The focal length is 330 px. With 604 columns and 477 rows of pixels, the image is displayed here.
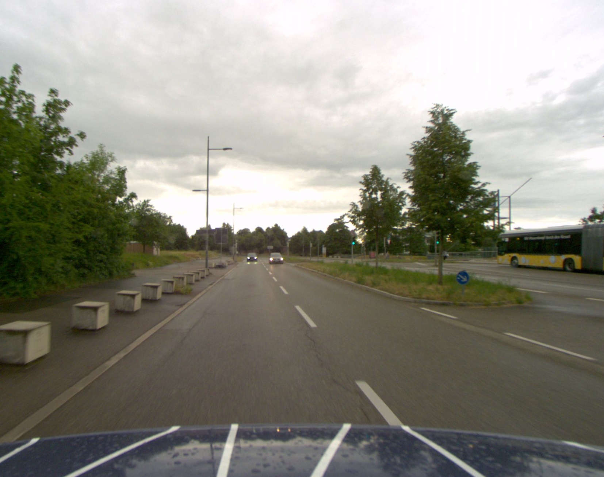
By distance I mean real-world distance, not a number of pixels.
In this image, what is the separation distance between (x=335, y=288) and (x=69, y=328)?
39.0 feet

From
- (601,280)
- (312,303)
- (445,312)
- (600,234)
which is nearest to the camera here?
(445,312)

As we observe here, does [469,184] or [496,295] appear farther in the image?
[469,184]

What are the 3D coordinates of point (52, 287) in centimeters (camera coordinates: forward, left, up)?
(1041, 906, -176)

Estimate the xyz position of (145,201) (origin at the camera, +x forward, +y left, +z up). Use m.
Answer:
(36.62, 18.65, 4.42)

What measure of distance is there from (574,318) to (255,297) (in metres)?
8.90

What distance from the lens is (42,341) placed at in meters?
3.99

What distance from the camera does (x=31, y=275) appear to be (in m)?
8.26

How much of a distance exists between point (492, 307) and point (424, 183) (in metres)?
5.14

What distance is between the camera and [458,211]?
14111mm

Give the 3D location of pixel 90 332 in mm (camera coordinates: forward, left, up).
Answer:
(5512, 4007, -1772)

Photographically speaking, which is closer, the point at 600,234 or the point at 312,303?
the point at 312,303

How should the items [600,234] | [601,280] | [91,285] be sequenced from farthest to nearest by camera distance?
[600,234] → [601,280] → [91,285]

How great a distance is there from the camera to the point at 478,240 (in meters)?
14.1

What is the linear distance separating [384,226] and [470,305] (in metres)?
10.3

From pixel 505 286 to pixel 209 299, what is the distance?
36.0 ft

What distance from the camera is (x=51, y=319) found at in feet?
22.2

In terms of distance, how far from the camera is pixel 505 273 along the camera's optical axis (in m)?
27.3

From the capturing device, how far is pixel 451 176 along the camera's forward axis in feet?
44.1

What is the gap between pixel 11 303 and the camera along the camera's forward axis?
312 inches

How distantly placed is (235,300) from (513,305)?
8432 millimetres

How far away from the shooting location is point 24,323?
6303 mm

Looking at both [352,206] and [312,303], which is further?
[352,206]
